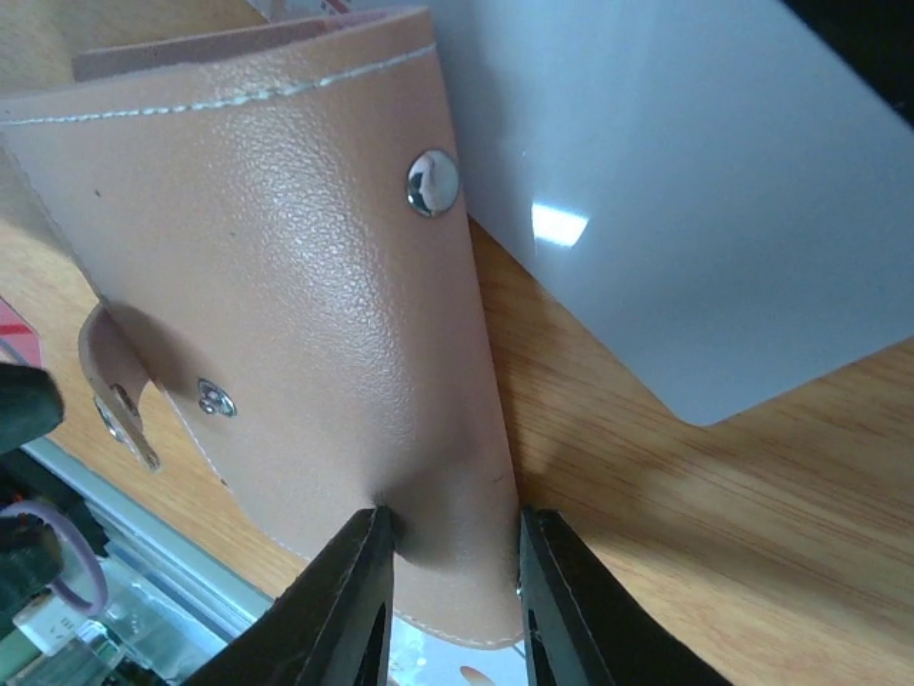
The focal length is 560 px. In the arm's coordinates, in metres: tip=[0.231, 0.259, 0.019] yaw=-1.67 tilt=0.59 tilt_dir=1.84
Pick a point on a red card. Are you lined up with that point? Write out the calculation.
Red card: at (20, 346)
Spot straight below the gripper: (456, 538)
Offset right in the picture ~ -0.204 m
Offset up in the picture ~ -0.047 m (measured in the arm's xy plane; from this camera angle, the point appears above the landing spot)
Picture right, in the arm's axes = (cos(yaw), sin(yaw)) = (cos(-1.67), sin(-1.67)) = (-0.099, -0.995)
Picture up, in the arm's axes = (-sin(yaw), cos(yaw)) = (0.995, -0.099)
Move = offset right * picture right + offset up * picture up = -0.204 * (-0.099, -0.995) + (-0.047) * (0.995, -0.099) = (-0.027, 0.208) m
Goal = tip + move = (0.231, 0.259) + (-0.027, 0.208) = (0.204, 0.467) m
Distance to move = sqrt((-0.027)**2 + 0.208**2) = 0.210 m
Lined up (within 0.02 m)? 0.210 >= 0.02, so no
